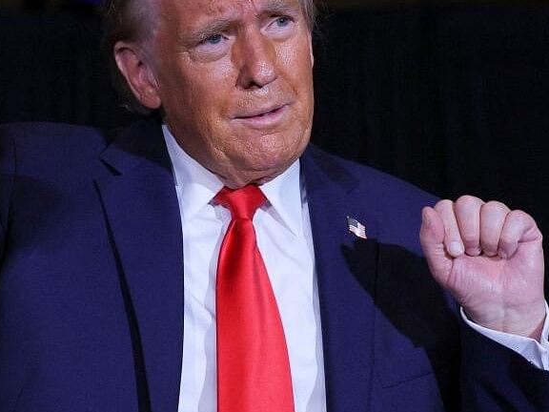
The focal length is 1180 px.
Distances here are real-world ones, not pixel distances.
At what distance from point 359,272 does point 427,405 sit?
6.5 inches

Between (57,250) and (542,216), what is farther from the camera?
(542,216)

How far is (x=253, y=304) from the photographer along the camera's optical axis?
1.28 meters

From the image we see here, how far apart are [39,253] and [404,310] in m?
0.42

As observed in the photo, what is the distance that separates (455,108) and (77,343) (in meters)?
4.26

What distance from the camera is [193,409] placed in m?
1.26

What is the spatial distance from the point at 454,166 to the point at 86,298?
4.16m

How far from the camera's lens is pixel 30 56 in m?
5.23

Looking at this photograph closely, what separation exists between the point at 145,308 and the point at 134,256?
67 mm

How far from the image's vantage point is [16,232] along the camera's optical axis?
1283 mm

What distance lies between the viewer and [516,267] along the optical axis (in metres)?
1.29

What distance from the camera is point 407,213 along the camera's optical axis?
1485mm

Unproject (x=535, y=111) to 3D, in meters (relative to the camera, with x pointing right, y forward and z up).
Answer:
(1.17, 5.36, 0.43)

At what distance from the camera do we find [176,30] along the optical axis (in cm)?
142

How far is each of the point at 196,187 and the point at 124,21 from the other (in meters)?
0.27

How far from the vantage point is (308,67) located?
144cm

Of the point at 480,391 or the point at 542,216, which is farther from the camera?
the point at 542,216

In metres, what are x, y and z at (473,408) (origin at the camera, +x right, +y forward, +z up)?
(0.21, 1.29, -0.22)

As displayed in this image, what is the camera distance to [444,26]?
17.6 ft

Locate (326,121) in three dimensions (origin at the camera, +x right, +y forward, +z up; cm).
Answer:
(23, 534, 38)

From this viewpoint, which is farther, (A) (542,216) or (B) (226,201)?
(A) (542,216)
